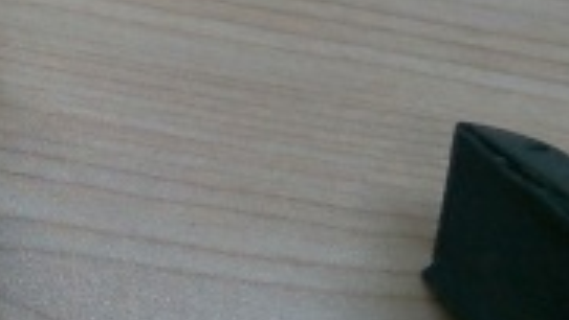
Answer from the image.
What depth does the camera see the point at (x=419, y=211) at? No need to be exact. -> 12 centimeters
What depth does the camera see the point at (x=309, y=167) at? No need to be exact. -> 12 centimeters
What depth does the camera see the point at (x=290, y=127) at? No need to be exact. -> 12 centimeters
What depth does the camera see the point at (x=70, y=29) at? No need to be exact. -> 12 centimeters
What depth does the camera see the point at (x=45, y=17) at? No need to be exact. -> 12 centimeters
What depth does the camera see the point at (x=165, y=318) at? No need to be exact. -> 11 centimeters
